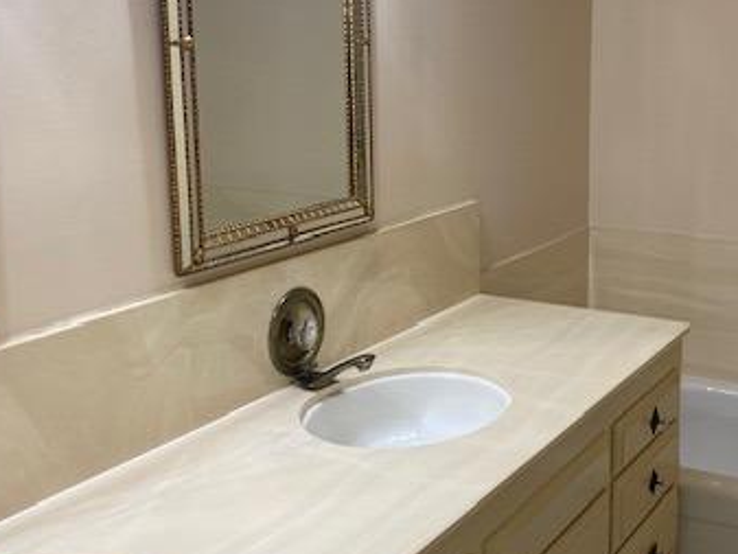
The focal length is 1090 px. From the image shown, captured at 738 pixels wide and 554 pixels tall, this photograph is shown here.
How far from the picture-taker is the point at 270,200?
183 centimetres

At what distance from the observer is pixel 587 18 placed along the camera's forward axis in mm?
2904

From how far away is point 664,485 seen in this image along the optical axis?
218 centimetres

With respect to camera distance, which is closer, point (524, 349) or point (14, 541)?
point (14, 541)

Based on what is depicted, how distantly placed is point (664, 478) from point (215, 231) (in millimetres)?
1067

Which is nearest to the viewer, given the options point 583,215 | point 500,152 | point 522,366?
point 522,366

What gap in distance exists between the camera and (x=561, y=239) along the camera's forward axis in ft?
9.53

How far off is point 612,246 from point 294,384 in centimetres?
144

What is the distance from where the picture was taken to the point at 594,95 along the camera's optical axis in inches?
117

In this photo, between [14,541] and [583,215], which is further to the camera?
[583,215]

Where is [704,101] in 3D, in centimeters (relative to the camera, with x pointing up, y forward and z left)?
(47, 282, -90)

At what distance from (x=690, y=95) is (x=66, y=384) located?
6.38 ft

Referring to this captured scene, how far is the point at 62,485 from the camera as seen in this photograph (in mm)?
1504

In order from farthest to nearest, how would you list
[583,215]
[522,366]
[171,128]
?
[583,215] → [522,366] → [171,128]

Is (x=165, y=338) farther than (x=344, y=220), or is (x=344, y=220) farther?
(x=344, y=220)

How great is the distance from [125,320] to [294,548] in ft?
1.45

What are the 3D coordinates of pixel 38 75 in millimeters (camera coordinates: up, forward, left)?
(258, 1438, 418)

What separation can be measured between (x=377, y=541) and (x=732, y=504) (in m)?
1.28

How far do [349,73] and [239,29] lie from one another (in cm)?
31

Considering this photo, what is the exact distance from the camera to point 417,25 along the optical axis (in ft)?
7.13

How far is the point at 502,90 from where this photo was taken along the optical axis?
8.23 ft

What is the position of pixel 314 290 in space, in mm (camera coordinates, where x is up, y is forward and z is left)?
(-22, 1929, 93)

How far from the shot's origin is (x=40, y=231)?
4.82ft
